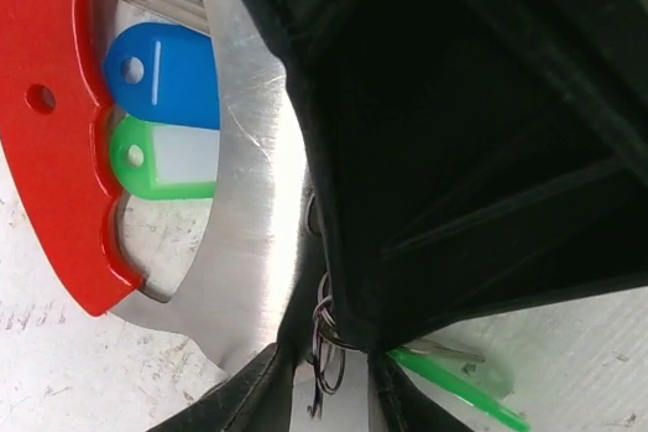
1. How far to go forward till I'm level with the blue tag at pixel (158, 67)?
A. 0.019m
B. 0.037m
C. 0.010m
B.
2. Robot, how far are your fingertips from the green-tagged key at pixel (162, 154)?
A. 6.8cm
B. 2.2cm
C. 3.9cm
A.
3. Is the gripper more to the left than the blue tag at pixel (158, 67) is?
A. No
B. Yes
A.
